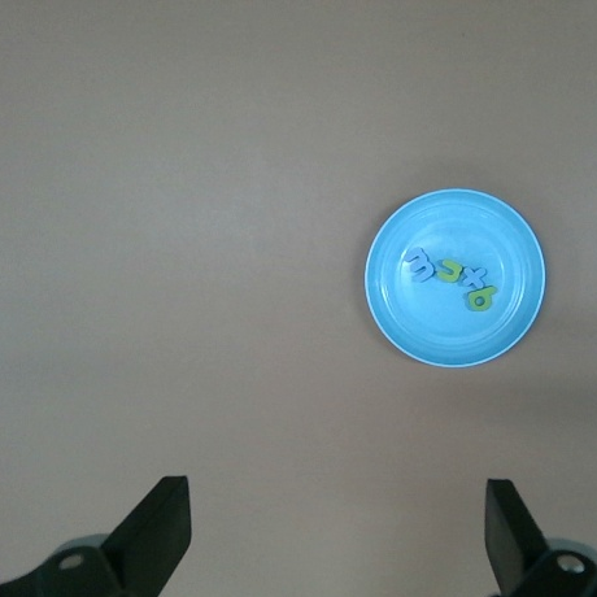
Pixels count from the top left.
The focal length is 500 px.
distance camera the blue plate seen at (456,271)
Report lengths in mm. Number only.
577

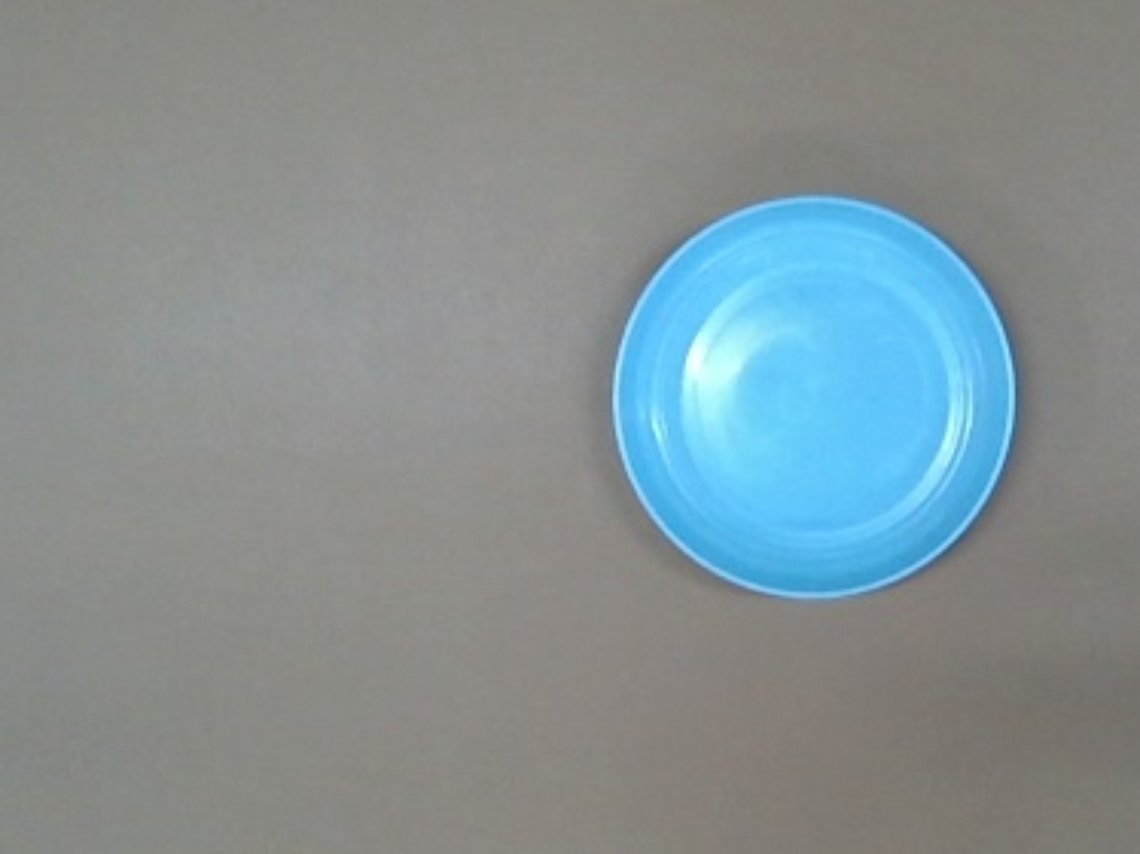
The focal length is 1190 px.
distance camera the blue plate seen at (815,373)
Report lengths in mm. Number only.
606

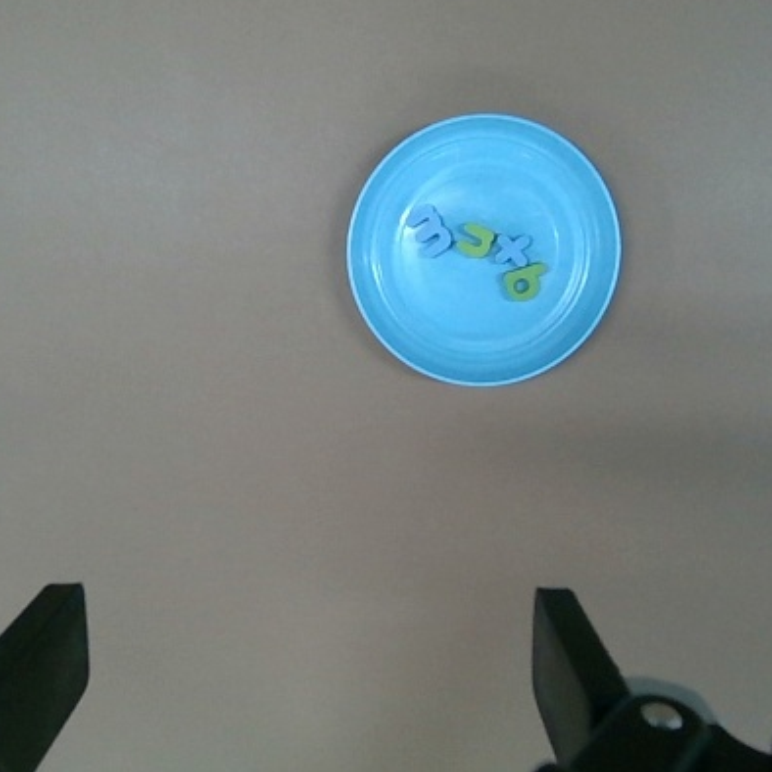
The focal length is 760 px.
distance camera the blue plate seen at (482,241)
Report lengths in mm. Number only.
573

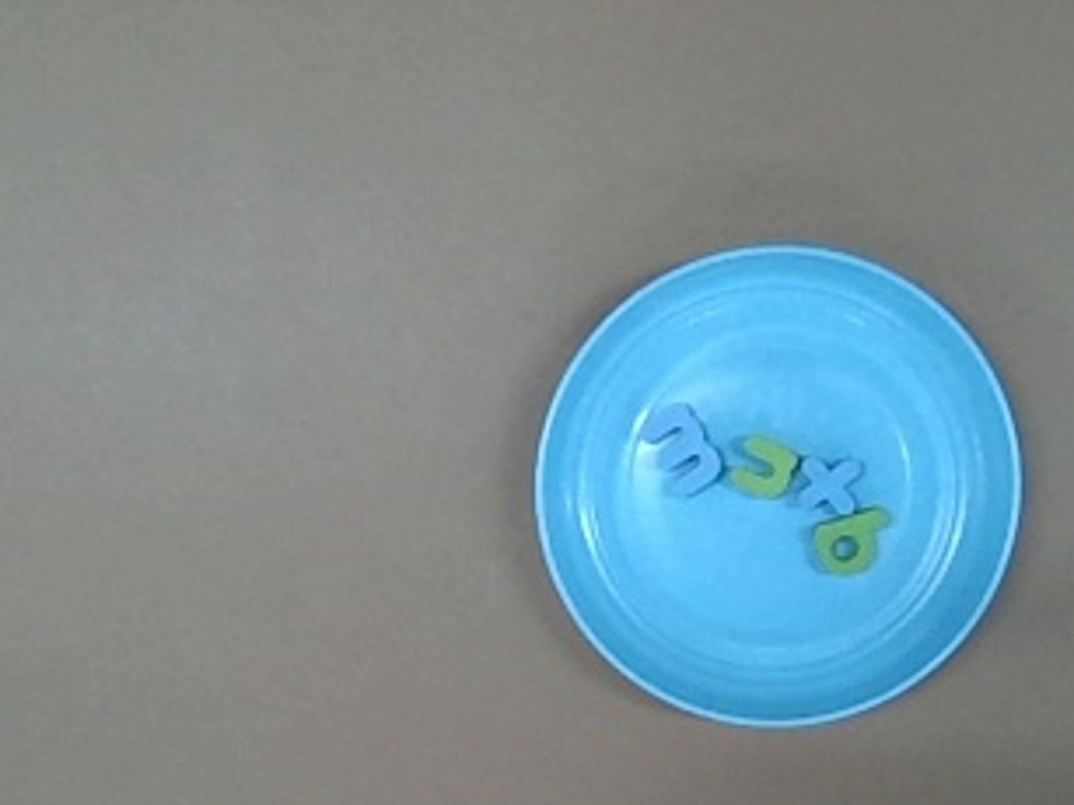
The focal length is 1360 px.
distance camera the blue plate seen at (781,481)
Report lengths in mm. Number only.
577

